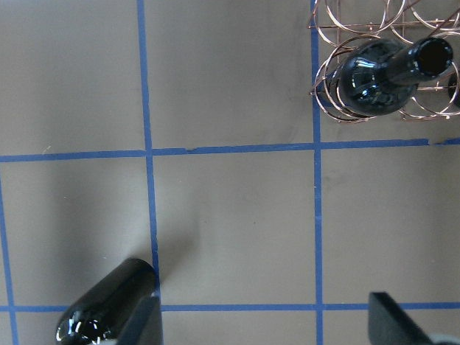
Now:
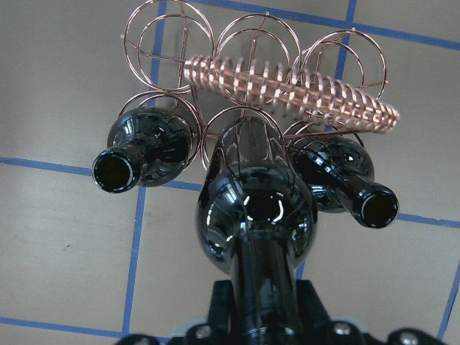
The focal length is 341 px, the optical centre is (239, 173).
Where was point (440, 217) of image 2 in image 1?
out of view
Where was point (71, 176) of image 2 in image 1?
[250, 155]
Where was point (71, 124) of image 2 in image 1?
[245, 107]
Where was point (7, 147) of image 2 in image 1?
[191, 139]
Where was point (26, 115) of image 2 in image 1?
[204, 107]
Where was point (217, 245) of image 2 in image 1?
moved
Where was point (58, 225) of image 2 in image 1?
[243, 204]
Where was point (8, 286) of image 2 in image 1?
[203, 272]
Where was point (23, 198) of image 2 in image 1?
[209, 185]
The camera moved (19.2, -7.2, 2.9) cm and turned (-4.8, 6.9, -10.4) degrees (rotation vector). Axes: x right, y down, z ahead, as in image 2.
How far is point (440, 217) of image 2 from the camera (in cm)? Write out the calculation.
In image 1: out of view, so can't triangulate
Estimated depth ≈ 49.1 cm
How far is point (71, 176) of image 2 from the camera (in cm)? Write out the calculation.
In image 1: (250, 155)
Lens distortion: small
Without the rotation = (250, 155) rotated by (4.8, -6.9, 10.4) degrees = (215, 125)
Disparity in x = 215 − 71 = 144 px
Pixels from centre = 215 − 239 = -24 px
Depth = (focal length × move right − pixels from centre × move ahead) / disparity = (341 × 19.2 − (-24) × 2.9) / 144 = (6547.2 − (-69.6)) / 144 = 6616.8 / 144 = 46.0 cm
